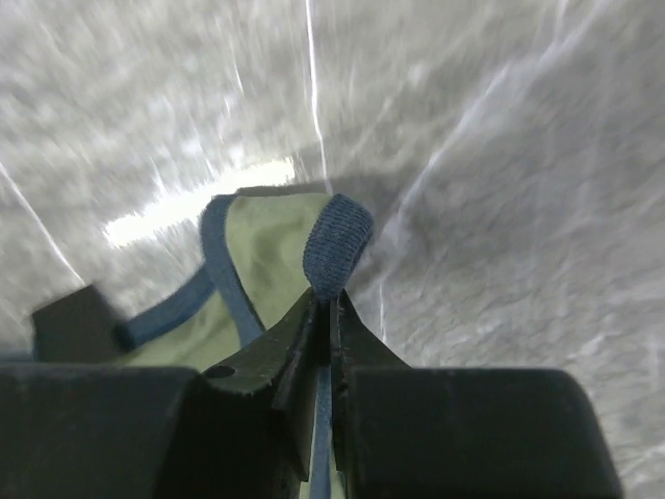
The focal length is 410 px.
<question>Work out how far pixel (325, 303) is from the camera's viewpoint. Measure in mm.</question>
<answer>From the lens, pixel (325, 303) is about 126mm away.</answer>
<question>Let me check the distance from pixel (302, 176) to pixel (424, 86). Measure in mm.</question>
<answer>The estimated distance from pixel (424, 86) to pixel (302, 176) is 62mm.</answer>
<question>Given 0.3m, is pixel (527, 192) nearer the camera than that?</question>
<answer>yes</answer>
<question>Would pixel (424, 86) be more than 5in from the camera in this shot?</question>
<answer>yes</answer>
